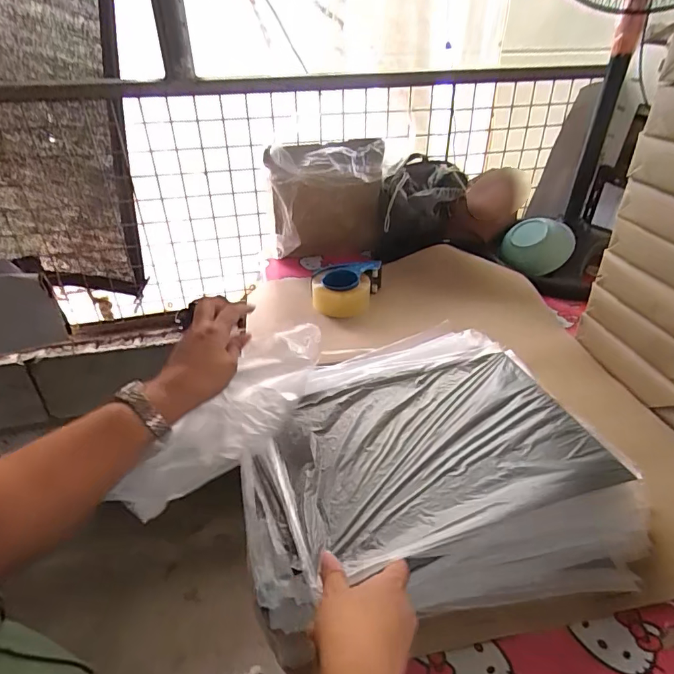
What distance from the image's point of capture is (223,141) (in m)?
1.016

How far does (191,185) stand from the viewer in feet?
3.446

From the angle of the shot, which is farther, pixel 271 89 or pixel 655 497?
pixel 271 89

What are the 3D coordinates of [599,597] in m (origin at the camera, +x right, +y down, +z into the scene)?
(0.273, 0.271, 0.476)

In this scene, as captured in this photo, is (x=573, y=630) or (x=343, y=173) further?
(x=343, y=173)

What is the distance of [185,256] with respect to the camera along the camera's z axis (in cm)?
115.2

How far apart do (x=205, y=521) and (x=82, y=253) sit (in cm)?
82.4

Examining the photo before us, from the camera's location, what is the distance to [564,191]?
127.3 cm

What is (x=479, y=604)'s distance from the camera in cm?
46.7

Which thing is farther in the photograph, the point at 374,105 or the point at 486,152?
the point at 486,152

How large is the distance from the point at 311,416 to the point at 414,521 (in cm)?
18.9

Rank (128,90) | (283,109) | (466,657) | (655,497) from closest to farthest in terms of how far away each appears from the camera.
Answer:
(466,657) → (655,497) → (128,90) → (283,109)

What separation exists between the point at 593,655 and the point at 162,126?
3.640 ft

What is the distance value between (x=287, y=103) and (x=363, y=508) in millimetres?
899

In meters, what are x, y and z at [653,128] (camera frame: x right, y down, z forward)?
(0.446, -0.294, 0.644)

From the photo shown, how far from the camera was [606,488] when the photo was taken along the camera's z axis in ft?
1.661

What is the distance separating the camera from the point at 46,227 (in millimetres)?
1056

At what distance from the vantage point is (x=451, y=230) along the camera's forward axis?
1.133 m

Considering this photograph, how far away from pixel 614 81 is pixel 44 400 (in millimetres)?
1487

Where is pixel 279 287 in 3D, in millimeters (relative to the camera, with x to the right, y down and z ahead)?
(-135, -115, 1062)

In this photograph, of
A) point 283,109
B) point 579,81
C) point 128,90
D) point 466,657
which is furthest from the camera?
point 579,81

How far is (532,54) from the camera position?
237.4 centimetres

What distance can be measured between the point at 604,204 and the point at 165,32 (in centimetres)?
115.4
